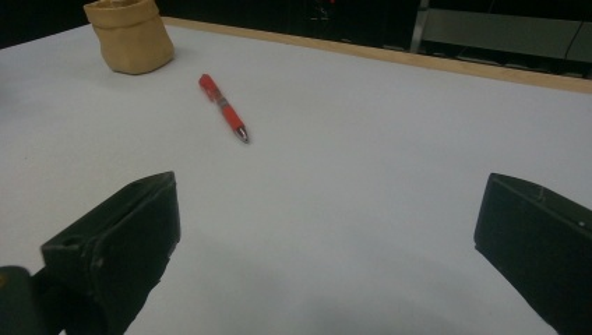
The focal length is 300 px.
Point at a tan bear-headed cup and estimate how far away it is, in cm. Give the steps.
Location: (126, 21)
Edges: (101, 44), (160, 20)
Apparent span = √((160 - 101)² + (44 - 20)²) = 64 px
Real span ≈ 7.4 cm
Distance = focal length × real span / apparent span = 300 × 7.4 / 64 = 34.7 cm
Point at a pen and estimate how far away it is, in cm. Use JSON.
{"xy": [210, 88], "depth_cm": 32.7}
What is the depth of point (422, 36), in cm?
159.7
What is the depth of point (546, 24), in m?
1.26
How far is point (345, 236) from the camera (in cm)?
18.6
